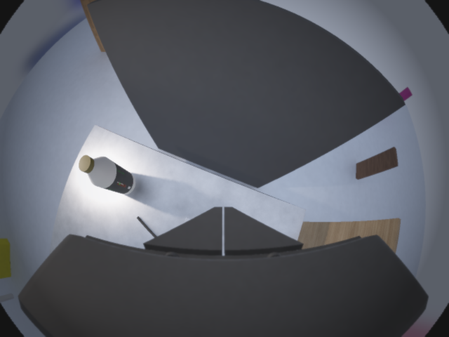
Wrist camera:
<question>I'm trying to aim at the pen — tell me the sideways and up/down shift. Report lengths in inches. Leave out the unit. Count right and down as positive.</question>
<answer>[-7.4, 7.6]</answer>
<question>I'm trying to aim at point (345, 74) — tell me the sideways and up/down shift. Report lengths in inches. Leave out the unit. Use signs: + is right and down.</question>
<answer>[8.4, -5.8]</answer>
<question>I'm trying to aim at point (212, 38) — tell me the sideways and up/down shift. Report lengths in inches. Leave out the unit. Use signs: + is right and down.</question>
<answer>[-0.8, -8.1]</answer>
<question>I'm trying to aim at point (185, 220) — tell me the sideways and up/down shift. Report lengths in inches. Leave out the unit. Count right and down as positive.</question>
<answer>[-3.5, 7.0]</answer>
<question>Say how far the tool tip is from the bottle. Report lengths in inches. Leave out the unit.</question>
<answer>10.4</answer>
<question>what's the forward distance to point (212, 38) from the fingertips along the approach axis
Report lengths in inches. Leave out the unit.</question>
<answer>8.5</answer>
